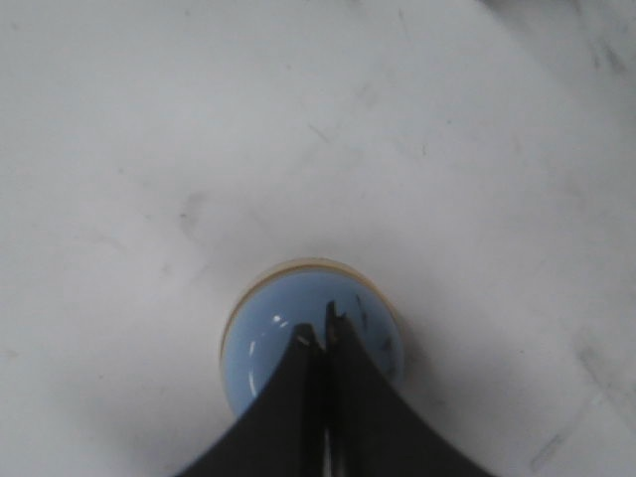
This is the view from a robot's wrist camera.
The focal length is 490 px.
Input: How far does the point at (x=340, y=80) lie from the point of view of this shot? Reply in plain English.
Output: The depth of the point at (x=340, y=80) is 18.4 cm.
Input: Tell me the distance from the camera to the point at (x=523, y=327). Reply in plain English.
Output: From where the picture was taken, the point at (x=523, y=327) is about 18.5 cm away.
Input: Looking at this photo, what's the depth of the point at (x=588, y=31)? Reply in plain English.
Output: From the viewpoint of this photo, the point at (x=588, y=31) is 19.1 cm away.
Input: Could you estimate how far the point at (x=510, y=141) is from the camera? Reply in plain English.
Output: Looking through the camera, the point at (x=510, y=141) is about 18.7 cm away.
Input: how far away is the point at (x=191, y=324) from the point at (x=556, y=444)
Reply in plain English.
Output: A straight line from the point at (x=556, y=444) to the point at (x=191, y=324) would be 14.2 cm long.
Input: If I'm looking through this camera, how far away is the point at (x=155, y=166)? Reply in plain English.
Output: The distance between the lens and the point at (x=155, y=166) is 17.7 cm.
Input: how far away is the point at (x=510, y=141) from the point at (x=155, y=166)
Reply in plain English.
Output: The real-world distance between the point at (x=155, y=166) and the point at (x=510, y=141) is approximately 13.3 cm.
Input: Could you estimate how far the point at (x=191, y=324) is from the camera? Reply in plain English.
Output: The distance from the camera to the point at (x=191, y=324) is 17.6 cm.
